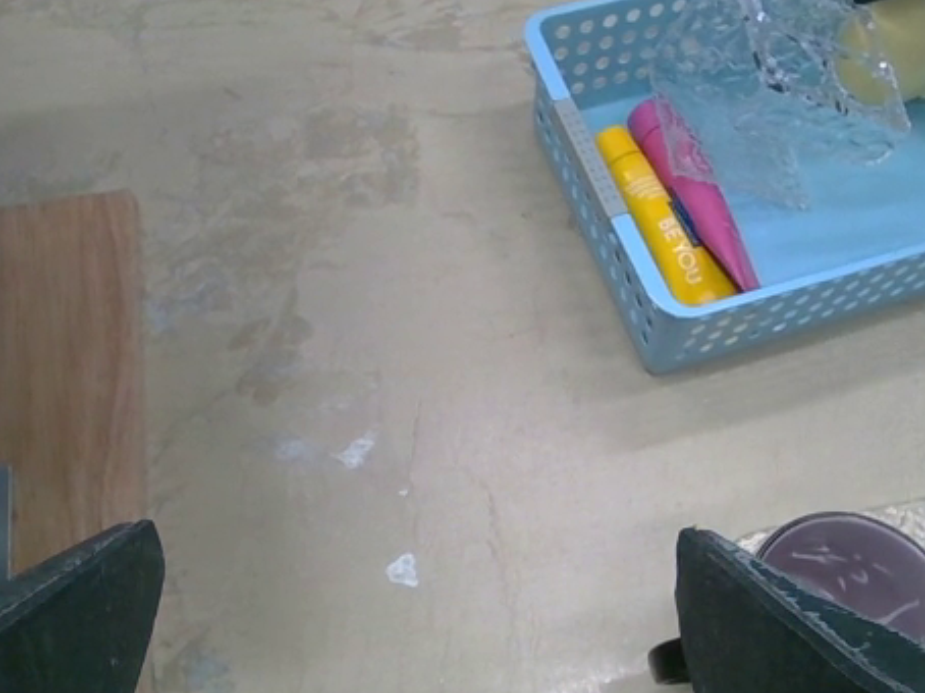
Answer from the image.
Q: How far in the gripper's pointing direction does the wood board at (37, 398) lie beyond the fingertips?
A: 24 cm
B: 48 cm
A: A
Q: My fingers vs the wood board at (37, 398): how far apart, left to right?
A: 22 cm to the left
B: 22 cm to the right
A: A
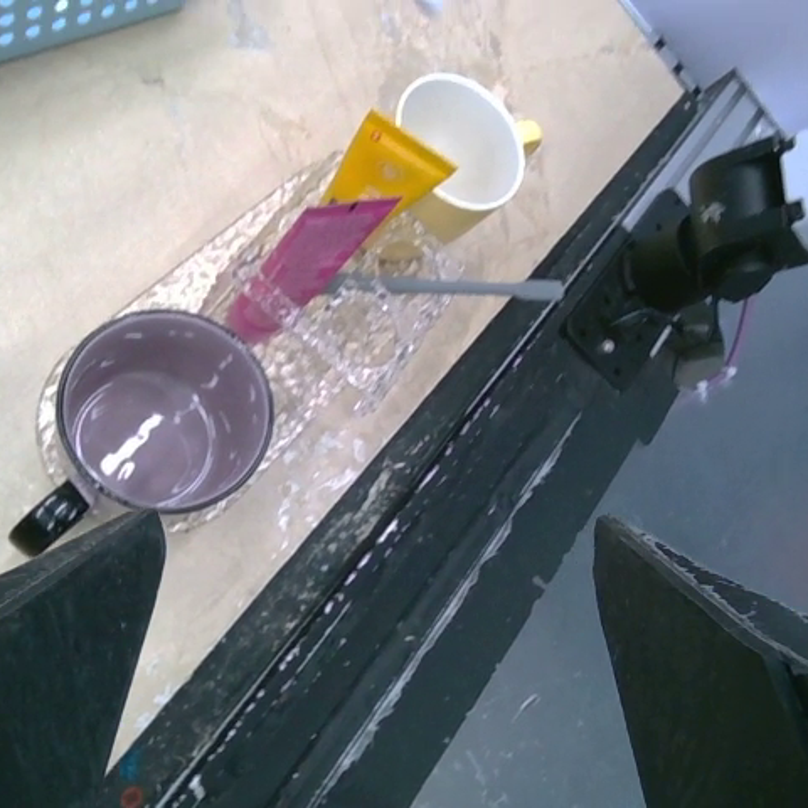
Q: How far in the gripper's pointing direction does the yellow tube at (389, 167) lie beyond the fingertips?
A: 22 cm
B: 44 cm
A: A
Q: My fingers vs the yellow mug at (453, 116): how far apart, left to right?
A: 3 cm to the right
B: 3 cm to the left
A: A
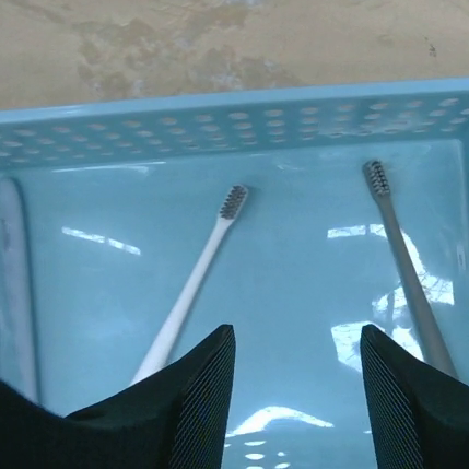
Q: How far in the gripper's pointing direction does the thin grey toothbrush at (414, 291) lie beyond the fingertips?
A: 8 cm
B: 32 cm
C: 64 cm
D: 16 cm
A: A
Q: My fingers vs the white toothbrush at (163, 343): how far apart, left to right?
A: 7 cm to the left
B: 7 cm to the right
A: A
